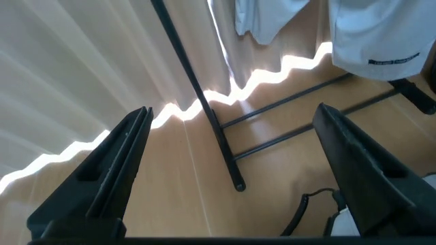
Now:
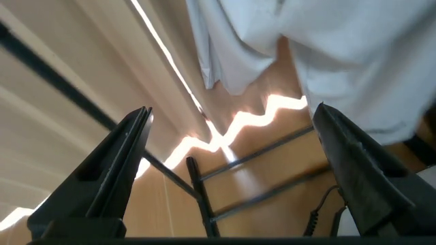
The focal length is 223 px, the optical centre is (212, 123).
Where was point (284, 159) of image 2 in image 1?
[297, 110]
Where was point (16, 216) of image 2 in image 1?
[40, 163]
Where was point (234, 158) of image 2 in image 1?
[251, 110]
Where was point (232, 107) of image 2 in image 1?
[253, 61]
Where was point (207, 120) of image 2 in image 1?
[230, 72]
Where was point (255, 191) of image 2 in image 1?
[269, 137]
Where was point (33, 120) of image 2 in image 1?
[78, 52]
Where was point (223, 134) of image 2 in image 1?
[241, 87]
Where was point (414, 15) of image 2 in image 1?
out of view
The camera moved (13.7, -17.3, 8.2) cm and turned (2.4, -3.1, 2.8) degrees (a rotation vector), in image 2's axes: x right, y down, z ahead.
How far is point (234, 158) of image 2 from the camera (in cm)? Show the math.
In image 1: (251, 110)
Lens distortion: small
Without the rotation = (251, 110) rotated by (-2.4, 3.1, -2.8) degrees = (263, 117)
Parallax in y = 117 - 158 = -41 px
Pixels from centre = 117 - 123 = -6 px
Depth = (focal length * move down - pixels from centre * move ahead) / parallax = (223 * (-17.3) - (-6) * 8.2) / (-41) = (-3857.9 - (-49.2)) / (-41) = -3808.7 / (-41) = 92.9 cm
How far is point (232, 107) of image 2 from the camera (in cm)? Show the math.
In image 1: (253, 61)
Lens distortion: small
Without the rotation = (253, 61) rotated by (-2.4, 3.1, -2.8) degrees = (262, 68)
Parallax in y = 68 - 107 = -39 px
Pixels from centre = 68 - 123 = -55 px
Depth = (focal length * move down - pixels from centre * move ahead) / parallax = (223 * (-17.3) - (-55) * 8.2) / (-39) = (-3857.9 - (-451)) / (-39) = -3406.9 / (-39) = 87.4 cm
